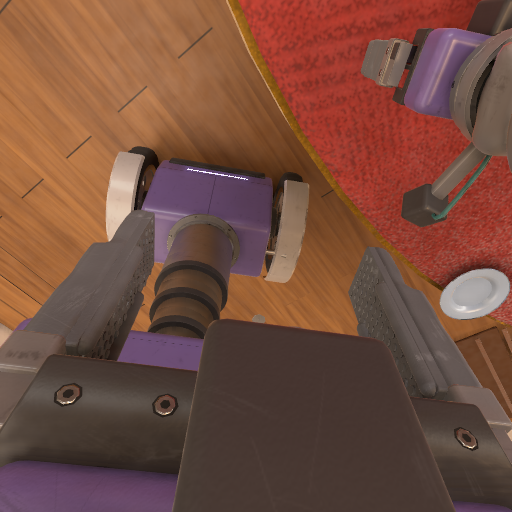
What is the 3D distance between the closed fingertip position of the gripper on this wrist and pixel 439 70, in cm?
17.4

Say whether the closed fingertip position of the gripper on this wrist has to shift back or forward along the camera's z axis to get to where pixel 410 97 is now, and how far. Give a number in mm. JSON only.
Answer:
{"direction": "forward", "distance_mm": 79}

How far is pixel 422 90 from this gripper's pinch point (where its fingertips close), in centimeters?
16.8

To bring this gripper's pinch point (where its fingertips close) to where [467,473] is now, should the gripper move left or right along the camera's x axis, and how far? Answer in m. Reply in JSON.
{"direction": "right", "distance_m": 0.038}

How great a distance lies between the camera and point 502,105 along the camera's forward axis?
0.573 feet

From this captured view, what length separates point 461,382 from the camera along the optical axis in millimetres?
94

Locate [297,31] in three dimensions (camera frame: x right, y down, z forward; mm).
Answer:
(42, -228, 345)

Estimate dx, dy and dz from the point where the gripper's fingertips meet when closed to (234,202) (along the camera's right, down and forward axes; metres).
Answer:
(-0.060, -0.147, 0.778)

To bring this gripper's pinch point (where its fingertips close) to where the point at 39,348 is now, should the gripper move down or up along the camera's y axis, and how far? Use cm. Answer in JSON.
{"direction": "down", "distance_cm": 2.2}

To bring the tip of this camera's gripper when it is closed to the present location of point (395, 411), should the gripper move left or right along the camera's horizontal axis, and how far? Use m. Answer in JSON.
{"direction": "right", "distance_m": 0.018}

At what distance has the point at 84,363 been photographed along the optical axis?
0.226 ft

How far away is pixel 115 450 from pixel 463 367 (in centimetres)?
9.5

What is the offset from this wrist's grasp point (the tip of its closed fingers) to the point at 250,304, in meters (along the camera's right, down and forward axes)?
(-0.026, 0.219, 1.373)

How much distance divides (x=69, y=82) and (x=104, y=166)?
26.7cm

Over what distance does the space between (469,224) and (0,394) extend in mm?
526

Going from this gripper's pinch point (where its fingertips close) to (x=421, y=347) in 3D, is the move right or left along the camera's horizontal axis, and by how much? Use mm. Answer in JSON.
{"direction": "right", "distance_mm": 50}

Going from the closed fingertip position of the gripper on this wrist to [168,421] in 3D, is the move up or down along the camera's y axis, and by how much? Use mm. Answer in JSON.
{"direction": "down", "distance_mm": 31}

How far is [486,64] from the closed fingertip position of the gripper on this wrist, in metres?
0.168

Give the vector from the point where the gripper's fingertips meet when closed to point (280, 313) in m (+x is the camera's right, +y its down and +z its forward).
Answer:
(0.111, 0.264, 1.401)

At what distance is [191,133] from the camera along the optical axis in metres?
1.124
